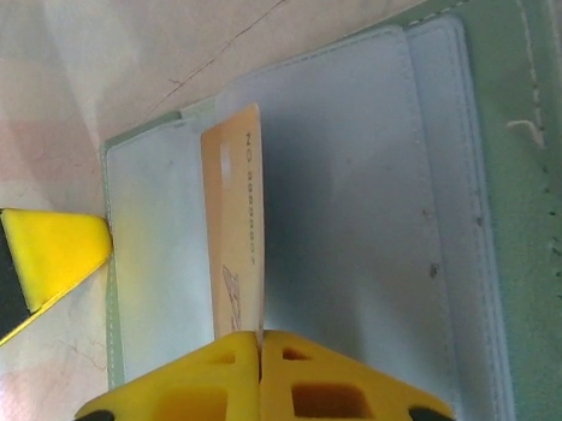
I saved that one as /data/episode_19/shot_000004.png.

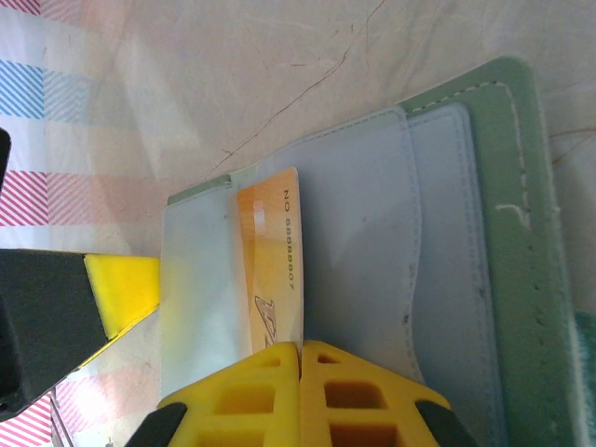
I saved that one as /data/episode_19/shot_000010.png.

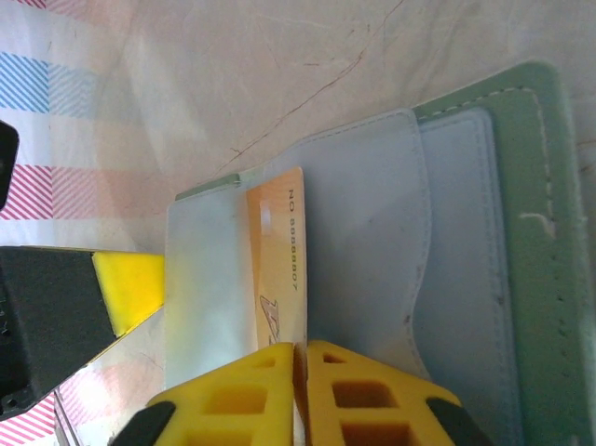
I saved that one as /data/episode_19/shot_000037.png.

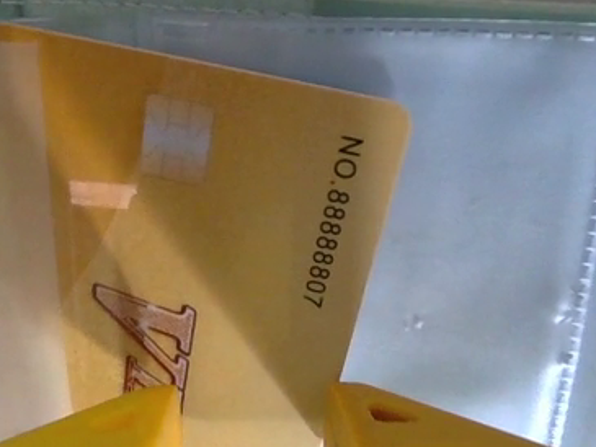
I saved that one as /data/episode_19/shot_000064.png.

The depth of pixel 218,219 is 85 mm.
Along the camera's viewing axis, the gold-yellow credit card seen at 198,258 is 89 mm out.
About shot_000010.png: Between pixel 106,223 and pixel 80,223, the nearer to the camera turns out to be pixel 106,223.
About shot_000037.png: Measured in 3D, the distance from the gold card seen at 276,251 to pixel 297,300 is 19 mm.
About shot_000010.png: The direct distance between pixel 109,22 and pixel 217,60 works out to 180 mm.
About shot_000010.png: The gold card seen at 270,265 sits 108 mm from the camera.
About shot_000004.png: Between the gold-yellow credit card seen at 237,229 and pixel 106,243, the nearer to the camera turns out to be the gold-yellow credit card seen at 237,229.
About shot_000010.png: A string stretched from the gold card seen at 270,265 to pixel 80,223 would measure 328 mm.
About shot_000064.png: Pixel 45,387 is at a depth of 107 mm.
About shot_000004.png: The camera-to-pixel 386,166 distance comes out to 91 mm.
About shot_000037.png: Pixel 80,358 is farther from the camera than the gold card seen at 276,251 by 30 mm.
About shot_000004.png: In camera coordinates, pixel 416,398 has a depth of 68 mm.
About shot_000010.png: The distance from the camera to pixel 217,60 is 147 mm.
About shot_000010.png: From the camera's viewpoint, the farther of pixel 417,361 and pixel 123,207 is pixel 123,207.
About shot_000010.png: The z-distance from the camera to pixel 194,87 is 162 mm.
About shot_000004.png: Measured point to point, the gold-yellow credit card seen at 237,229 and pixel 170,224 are 54 mm apart.
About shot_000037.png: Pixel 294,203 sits 97 mm from the camera.
